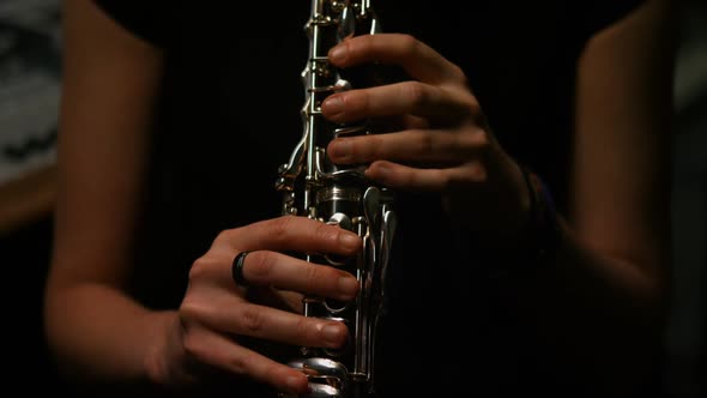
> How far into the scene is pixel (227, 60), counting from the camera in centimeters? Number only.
69.8
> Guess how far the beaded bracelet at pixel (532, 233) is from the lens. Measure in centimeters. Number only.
58.4
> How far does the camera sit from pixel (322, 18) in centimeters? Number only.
54.6
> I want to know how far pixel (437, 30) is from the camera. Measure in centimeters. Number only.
58.1
